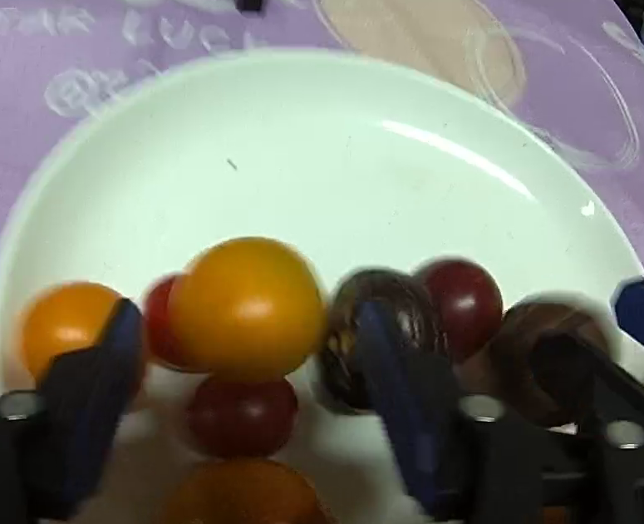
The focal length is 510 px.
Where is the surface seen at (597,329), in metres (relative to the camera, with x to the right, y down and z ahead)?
(0.099, 0.028, 0.165)

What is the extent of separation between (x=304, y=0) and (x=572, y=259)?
0.771 ft

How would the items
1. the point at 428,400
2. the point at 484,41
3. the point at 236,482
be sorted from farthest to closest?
the point at 484,41
the point at 236,482
the point at 428,400

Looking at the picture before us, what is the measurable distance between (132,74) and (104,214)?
0.314 ft

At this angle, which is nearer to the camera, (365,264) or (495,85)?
(365,264)

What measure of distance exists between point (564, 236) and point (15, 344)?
0.229 meters

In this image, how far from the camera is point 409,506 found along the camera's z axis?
0.500ft

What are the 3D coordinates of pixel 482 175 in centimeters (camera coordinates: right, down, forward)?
(7.9, -3.9, 23.8)

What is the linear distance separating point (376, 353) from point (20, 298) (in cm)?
10.1

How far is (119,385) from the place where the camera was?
84 mm

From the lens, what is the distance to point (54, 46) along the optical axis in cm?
22.1

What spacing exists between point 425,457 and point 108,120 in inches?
6.21

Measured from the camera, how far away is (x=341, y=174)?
0.223 metres

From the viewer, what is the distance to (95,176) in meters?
0.166

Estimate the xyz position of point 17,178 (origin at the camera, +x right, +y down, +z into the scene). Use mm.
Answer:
(-124, -31, 181)

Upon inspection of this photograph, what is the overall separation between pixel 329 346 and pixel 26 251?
0.097 meters

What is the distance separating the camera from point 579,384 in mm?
107

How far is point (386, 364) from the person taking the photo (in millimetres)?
96

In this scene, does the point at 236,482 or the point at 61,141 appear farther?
the point at 61,141

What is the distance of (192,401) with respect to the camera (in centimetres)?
13.2

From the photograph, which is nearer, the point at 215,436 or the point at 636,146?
the point at 215,436

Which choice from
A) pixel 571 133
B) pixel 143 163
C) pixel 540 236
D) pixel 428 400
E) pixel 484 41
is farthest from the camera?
pixel 484 41

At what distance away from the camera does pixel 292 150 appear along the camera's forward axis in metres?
0.220
